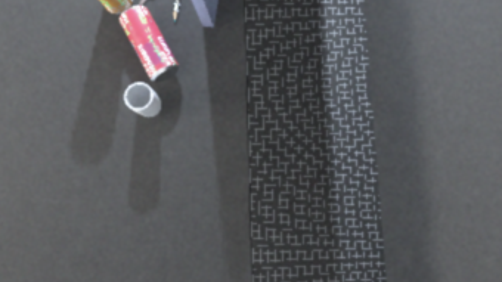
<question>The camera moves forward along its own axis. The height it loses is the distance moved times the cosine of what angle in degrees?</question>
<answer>10</answer>
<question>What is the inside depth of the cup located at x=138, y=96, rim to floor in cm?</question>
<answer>6.8</answer>
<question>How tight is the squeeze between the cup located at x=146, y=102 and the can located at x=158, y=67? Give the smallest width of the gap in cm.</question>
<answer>1.8</answer>
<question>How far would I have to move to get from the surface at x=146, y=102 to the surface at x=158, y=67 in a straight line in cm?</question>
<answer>7.6</answer>
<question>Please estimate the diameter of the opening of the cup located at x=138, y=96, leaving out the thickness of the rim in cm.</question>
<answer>4.2</answer>
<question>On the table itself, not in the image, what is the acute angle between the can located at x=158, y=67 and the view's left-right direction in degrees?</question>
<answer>61</answer>
